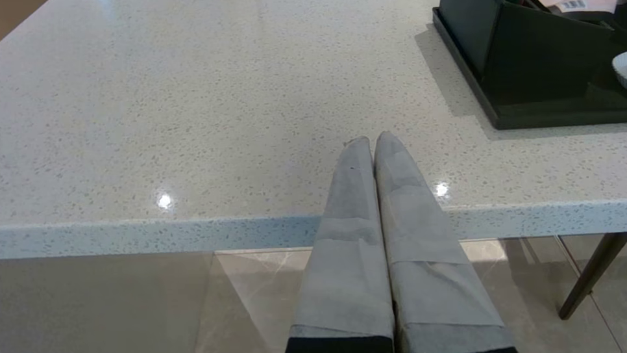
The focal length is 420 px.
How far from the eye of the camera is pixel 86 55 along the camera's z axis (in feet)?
1.659

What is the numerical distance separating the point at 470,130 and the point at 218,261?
3.758 ft

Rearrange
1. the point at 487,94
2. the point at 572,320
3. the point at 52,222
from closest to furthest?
the point at 52,222, the point at 487,94, the point at 572,320

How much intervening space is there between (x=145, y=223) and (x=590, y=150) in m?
0.372

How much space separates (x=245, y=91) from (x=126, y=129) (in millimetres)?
118

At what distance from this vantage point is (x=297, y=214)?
313 millimetres

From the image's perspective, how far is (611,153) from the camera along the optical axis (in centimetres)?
35.1

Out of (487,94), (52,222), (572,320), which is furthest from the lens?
(572,320)

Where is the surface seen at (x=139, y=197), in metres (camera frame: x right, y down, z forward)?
(-0.135, 0.016, 0.334)

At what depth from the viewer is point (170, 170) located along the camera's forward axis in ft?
1.162

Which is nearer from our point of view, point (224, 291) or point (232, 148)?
point (232, 148)

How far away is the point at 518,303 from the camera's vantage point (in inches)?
47.27

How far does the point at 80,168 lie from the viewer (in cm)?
36.2

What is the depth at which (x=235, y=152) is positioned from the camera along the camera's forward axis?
368 mm

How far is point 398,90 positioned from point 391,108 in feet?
0.115

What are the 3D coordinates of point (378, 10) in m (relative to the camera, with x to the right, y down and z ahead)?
(0.092, -0.233, 0.586)

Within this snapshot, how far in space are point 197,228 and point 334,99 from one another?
0.624 ft

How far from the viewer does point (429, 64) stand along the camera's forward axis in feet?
1.542

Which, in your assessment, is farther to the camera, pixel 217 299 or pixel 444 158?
pixel 217 299

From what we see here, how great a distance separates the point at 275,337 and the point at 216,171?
97.2 cm

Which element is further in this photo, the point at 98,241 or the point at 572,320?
the point at 572,320

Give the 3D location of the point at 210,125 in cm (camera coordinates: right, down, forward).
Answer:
(-9.5, -4.8, 39.8)

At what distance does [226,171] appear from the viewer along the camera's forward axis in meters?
0.350
